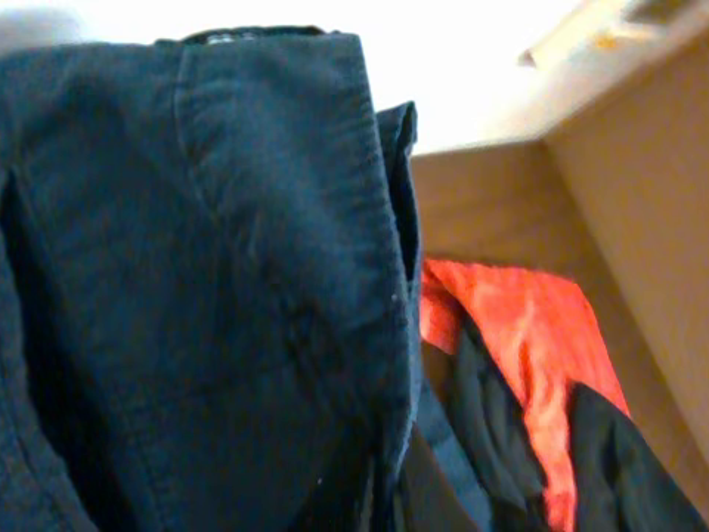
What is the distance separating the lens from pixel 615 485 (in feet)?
1.19

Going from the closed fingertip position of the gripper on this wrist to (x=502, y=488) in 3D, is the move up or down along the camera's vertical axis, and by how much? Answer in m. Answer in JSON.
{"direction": "down", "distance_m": 0.123}

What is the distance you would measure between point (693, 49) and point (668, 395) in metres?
0.36

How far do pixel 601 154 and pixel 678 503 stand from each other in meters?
0.36

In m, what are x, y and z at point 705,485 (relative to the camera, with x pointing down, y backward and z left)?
(0.236, -0.491, -0.377)

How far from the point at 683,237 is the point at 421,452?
52.0 centimetres

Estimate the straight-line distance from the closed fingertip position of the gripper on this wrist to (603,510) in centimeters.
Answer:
34.5

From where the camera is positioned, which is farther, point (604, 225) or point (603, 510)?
point (604, 225)

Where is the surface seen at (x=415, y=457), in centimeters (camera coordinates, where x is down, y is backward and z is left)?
(2.9, -7.2, -0.9)

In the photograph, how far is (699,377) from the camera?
0.49 meters

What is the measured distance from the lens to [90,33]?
7.21 inches

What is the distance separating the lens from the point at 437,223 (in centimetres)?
43.4

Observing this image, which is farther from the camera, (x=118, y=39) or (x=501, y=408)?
(x=501, y=408)

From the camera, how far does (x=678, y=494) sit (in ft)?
1.37

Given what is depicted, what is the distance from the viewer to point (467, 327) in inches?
14.35

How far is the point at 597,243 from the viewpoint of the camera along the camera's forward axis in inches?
21.63

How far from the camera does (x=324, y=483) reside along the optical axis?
6.5cm

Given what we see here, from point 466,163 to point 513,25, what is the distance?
0.20 meters

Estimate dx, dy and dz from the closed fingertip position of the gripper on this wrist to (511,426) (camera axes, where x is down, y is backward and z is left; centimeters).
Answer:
(8.2, -24.8, -11.0)

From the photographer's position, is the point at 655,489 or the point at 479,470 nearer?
the point at 479,470

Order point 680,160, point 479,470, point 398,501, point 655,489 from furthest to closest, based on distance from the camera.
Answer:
point 680,160 → point 655,489 → point 479,470 → point 398,501

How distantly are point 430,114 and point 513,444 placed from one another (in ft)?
0.84

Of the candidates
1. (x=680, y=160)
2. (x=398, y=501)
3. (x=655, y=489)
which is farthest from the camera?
(x=680, y=160)

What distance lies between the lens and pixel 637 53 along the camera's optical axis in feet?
1.35

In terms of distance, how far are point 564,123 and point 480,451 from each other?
39.6 cm

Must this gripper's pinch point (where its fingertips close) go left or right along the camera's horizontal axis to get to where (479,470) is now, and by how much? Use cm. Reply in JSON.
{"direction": "right", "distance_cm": 8.5}

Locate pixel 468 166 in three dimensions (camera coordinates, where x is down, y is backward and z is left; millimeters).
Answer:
(-103, -488, -119)
